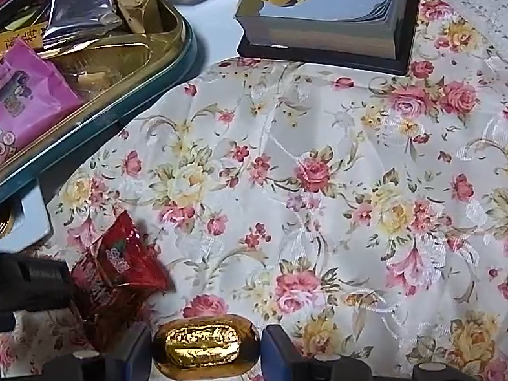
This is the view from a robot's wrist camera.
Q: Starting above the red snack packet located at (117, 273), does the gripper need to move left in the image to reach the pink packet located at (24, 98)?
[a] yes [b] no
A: [a] yes
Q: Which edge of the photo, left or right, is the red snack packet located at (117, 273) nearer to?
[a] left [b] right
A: [a] left
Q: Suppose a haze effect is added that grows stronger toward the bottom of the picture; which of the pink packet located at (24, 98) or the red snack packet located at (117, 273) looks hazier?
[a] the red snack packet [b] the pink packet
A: [a] the red snack packet
